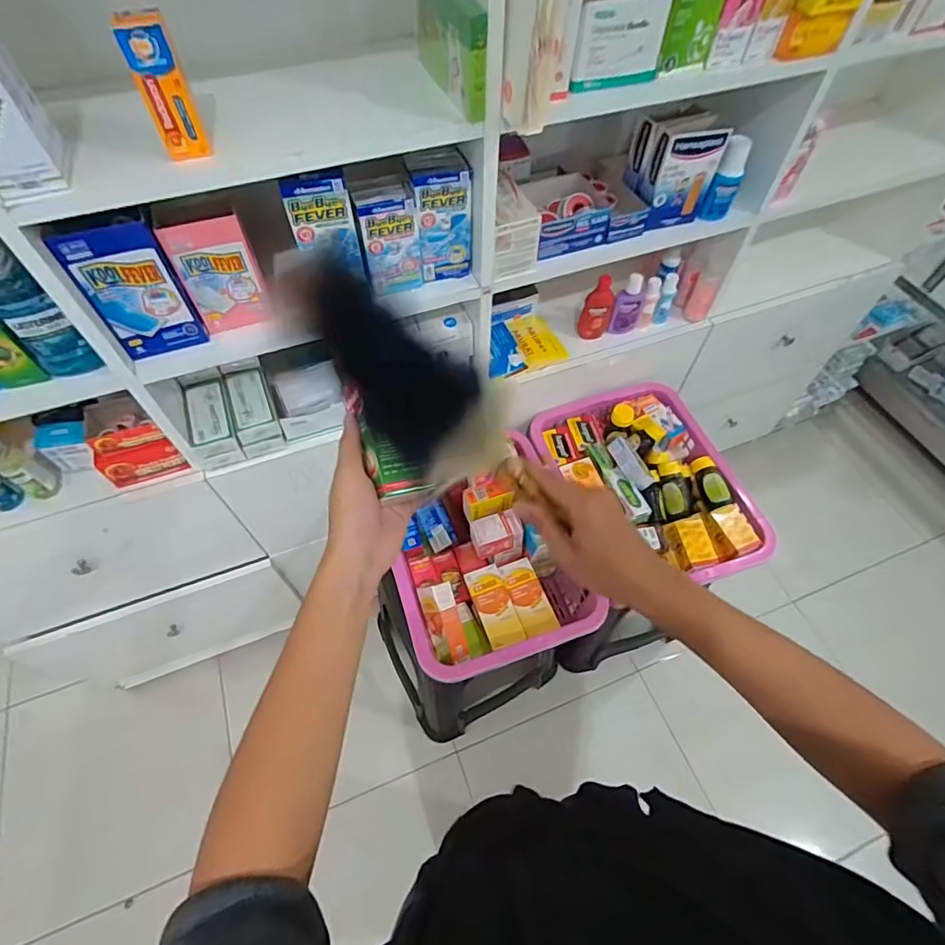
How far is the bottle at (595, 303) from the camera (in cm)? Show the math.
Endpoints: (609, 274), (586, 340)
Physical span ≈ 12.7 cm
Apparent span = √((609 − 586)² + (340 − 274)²) = 70 px
Focal length ≈ 510 px
Distance = focal length × physical span ÷ apparent span = 510 × 12.7 ÷ 70 = 92.5 cm
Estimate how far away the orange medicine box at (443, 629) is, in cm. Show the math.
Endpoints: (433, 584), (455, 664)
Physical span ≈ 13.7 cm
Apparent span = √((455 − 433)² + (664 − 584)²) = 83 px
Distance = focal length × physical span ÷ apparent span = 510 × 13.7 ÷ 83 = 84.2 cm
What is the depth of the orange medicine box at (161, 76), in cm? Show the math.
Endpoints: (130, 11), (190, 160)
Physical span ≈ 14.8 cm
Apparent span = √((190 − 130)² + (160 − 11)²) = 161 px
Distance = focal length × physical span ÷ apparent span = 510 × 14.8 ÷ 161 = 46.9 cm
